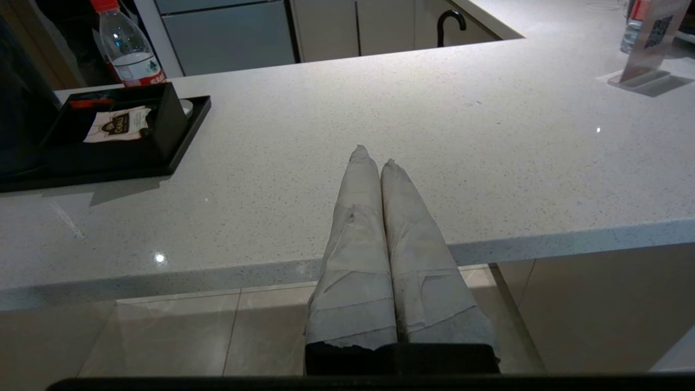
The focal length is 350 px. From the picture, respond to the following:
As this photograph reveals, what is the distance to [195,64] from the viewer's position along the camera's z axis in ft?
6.228

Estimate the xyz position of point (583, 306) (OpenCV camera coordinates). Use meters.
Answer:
(0.550, 0.253, 0.828)

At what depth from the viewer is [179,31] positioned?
5.863 ft

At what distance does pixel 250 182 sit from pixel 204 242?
0.112 meters

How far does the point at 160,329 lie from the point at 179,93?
37.54 inches

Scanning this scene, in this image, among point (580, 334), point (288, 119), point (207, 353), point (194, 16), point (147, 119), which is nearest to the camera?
point (147, 119)

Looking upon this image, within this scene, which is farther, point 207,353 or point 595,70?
point 207,353

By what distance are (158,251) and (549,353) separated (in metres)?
1.058

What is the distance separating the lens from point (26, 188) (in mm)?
516

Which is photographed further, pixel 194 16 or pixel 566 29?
pixel 194 16

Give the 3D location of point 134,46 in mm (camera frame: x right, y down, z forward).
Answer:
(-337, -237, 544)

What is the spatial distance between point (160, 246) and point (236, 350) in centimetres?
93.5

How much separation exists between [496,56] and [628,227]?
491 mm

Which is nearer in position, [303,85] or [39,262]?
[39,262]

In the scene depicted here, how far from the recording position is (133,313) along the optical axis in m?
1.346

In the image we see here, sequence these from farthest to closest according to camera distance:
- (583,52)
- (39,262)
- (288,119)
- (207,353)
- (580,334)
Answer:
(207,353), (580,334), (583,52), (288,119), (39,262)

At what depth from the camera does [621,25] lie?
0.834 metres

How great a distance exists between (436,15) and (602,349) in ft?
4.813

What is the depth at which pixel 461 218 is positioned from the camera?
40.0 centimetres

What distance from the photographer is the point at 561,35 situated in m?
0.813

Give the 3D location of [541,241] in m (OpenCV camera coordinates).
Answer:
(0.207, 0.047, 0.383)

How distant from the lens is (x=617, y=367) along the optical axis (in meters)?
0.756

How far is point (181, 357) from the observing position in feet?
3.940
